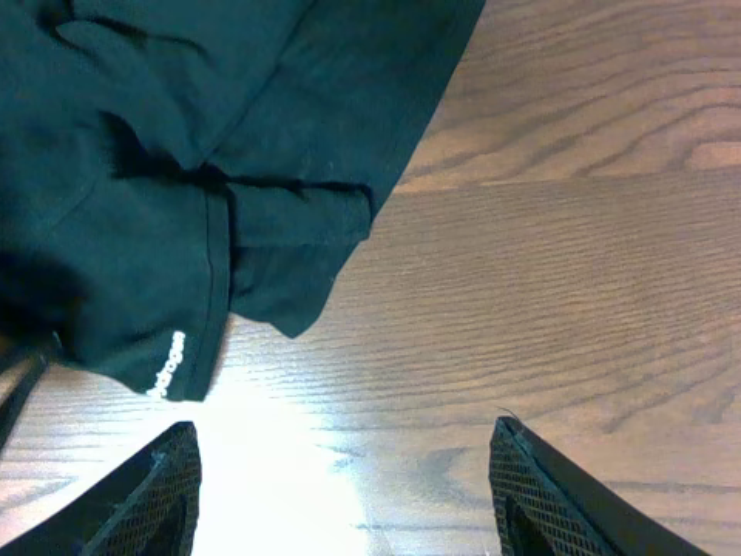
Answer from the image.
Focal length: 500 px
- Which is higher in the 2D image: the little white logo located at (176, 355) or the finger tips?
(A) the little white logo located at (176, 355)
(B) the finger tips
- (A)
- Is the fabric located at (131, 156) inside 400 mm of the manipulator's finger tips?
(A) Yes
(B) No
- (A)
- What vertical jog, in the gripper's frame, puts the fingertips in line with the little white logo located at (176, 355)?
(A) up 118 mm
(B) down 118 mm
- (B)
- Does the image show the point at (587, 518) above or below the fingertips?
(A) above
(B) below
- (B)
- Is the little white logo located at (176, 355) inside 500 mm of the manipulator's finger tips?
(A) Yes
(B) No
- (A)
